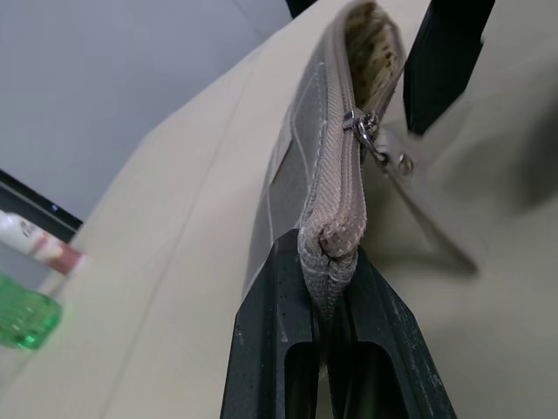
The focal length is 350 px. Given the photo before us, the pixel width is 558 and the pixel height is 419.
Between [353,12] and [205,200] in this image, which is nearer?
[353,12]

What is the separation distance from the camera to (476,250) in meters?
0.131

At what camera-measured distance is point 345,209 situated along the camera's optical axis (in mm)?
68

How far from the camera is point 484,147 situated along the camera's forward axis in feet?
0.524

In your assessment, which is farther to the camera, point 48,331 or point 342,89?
point 48,331

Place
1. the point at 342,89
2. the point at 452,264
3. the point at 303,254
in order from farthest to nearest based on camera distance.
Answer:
the point at 452,264
the point at 342,89
the point at 303,254

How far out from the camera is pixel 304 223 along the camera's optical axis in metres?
0.070

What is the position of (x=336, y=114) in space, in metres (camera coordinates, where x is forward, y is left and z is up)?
(0.097, -0.016, 0.027)

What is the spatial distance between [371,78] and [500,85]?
8.5cm

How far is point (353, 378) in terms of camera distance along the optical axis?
6.3 centimetres

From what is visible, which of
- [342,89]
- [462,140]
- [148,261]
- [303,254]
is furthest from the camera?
[148,261]

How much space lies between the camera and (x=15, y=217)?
472mm

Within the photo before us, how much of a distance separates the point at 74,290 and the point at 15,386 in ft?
0.400

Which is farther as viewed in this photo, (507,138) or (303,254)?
(507,138)

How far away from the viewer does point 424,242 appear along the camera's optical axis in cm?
14.8

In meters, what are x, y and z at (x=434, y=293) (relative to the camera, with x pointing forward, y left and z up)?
(0.131, -0.059, -0.032)

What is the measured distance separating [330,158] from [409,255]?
8.6cm

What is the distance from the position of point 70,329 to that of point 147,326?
16.9 cm

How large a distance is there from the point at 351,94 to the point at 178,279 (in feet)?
0.760

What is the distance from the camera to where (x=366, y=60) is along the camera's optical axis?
0.144 meters

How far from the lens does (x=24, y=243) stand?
1.549ft

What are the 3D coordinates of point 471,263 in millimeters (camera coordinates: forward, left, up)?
(130, -72, -20)

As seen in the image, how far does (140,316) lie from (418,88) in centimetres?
26.9
